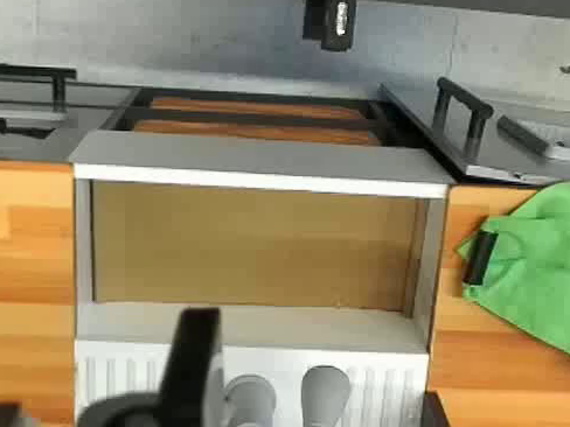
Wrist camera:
* **sensor-to-pixel <328, 9> distance (centimetres):** 59.8
* **farther from camera (pixel <60, 329> vs pixel <280, 93>):** pixel <280, 93>
* **Euclidean distance pixel <404, 83> to pixel <425, 263> (centimetres):** 54.5
* **pixel <329, 65> vs pixel <425, 263> nearer:** pixel <425, 263>
* **pixel <514, 240> distance to camera (centimetres):** 74.8
* **pixel <404, 83> depth (centimetres):** 130.8
